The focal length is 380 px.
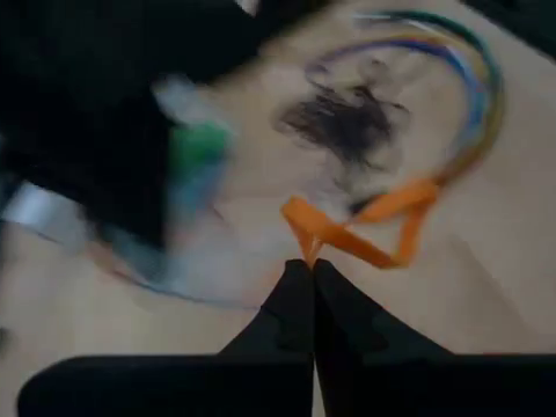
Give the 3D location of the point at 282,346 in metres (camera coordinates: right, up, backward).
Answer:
(0.001, -0.022, -0.060)

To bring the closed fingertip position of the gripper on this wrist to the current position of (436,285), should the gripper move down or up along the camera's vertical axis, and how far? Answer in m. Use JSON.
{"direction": "down", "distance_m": 0.039}

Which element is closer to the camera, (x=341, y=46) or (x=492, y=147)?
(x=492, y=147)

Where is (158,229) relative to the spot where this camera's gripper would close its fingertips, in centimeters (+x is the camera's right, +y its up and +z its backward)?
(-7.0, 0.9, -7.6)

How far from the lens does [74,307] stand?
44.0 cm

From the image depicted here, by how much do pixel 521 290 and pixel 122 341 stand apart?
36.1 centimetres

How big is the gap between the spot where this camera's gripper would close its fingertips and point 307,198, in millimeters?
273

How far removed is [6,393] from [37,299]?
110mm

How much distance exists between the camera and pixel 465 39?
399 mm

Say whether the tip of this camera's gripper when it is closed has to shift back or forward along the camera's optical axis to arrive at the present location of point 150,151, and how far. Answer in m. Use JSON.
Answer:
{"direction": "forward", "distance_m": 0.063}

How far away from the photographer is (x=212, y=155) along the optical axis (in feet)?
1.478

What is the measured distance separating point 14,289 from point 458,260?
553mm

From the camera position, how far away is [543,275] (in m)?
0.255

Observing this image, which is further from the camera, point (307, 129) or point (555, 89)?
point (307, 129)

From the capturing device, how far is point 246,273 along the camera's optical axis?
0.362 meters

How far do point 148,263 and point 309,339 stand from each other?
0.147 m

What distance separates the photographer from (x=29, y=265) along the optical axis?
52.5 cm

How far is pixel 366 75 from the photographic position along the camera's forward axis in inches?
17.17

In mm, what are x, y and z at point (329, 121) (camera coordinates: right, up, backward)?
(58, 98, -421)

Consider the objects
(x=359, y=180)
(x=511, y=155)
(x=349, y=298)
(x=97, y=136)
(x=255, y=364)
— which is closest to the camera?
(x=255, y=364)

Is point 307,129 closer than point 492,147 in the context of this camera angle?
No

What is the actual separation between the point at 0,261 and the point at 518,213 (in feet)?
2.201

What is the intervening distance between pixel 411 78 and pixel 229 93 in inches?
10.02

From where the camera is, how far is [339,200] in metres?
0.362

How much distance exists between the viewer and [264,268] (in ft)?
1.170

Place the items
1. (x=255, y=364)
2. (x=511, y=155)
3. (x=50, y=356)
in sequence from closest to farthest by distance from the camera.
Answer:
(x=255, y=364) → (x=511, y=155) → (x=50, y=356)

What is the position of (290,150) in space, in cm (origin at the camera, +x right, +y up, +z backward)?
(1.4, 6.6, -42.5)
